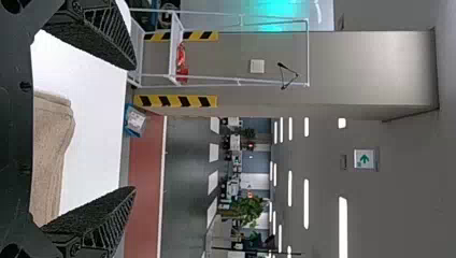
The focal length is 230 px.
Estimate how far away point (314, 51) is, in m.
2.08
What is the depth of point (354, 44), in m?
2.06
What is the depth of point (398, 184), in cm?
244.7
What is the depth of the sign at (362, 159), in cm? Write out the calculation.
Real size: about 25.6 cm
Edge pixels: (354, 159), (375, 159)
Apparent size = 375 - 354 = 21 px
Distance = focal length * real size / apparent size = 230 * 25.6 / 21 = 280.4 cm
